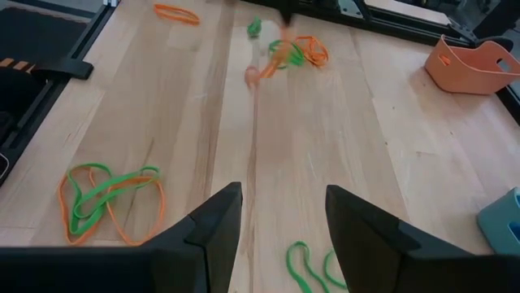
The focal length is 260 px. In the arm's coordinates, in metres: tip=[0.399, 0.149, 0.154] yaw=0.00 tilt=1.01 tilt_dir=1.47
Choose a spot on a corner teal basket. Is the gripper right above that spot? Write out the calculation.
Corner teal basket: pixel (499, 216)
Going straight down, the gripper lands at: (246, 273)
Offset right in the picture ≈ 0.287 m
Offset up in the picture ≈ 0.066 m
Picture right, in the arm's axes = (cos(yaw), sin(yaw)) = (cos(0.00), sin(0.00)) = (1.000, 0.000)
Picture up, in the arm's axes = (-sin(yaw), cos(yaw)) = (0.000, 1.000)
Move = offset right · picture right + offset up · picture up = 0.287 · (1.000, 0.000) + 0.066 · (0.000, 1.000) = (0.287, 0.066) m
New position = tip + move = (0.399, 0.149) + (0.287, 0.066) = (0.686, 0.215) m
Distance to move = √(0.287² + 0.066²) = 0.294 m
Lined up (within 0.02 m)? 0.294 ≥ 0.02, so no
